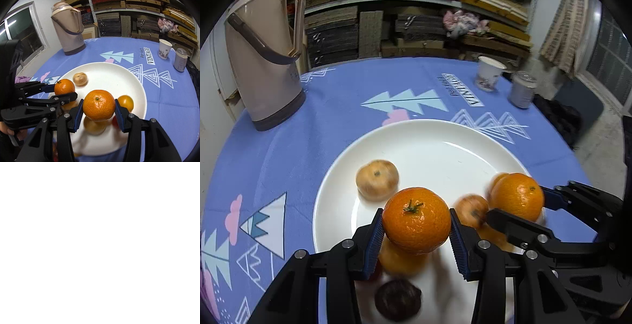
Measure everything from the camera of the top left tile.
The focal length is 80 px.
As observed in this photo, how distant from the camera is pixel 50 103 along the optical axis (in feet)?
0.290

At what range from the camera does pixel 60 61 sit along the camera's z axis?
1.369ft

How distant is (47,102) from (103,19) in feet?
4.615

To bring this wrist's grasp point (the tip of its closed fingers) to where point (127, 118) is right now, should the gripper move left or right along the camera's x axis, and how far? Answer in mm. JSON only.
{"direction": "right", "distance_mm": 29}

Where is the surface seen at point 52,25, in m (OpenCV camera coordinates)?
(-0.864, -1.073, 0.946)

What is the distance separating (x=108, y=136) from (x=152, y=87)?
0.576 ft

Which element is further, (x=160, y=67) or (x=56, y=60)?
(x=56, y=60)

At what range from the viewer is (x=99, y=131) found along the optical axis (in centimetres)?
11.9

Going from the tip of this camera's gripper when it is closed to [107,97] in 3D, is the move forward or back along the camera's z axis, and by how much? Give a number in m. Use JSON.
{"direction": "back", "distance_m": 0.034}

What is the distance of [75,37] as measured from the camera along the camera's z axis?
0.378 metres

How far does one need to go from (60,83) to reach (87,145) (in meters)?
0.138

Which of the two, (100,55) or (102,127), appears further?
(100,55)

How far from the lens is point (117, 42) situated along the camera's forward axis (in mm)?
435

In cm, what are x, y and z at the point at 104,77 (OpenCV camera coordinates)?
(1.7, -1.4, 23.7)

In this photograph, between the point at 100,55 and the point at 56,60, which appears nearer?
the point at 100,55

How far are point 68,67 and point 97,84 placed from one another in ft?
0.639

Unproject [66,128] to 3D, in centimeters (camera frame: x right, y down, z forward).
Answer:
(-2.8, 4.0, 5.4)

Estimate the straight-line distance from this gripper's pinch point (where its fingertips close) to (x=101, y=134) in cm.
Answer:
7.4

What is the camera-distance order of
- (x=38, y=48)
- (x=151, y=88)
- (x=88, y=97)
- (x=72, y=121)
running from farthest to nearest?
(x=38, y=48) > (x=151, y=88) > (x=88, y=97) > (x=72, y=121)

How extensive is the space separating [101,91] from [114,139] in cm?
10.3

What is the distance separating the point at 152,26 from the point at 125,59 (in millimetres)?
1071

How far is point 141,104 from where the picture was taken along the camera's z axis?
0.139 meters

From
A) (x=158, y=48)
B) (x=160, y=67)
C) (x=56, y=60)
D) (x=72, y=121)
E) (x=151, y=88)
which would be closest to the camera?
(x=72, y=121)

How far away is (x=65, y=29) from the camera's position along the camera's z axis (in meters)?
0.306

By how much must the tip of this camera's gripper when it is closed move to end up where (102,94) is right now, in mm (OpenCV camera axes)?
(3, -21, -33)

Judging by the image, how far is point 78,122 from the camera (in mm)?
72

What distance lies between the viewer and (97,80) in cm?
23.6
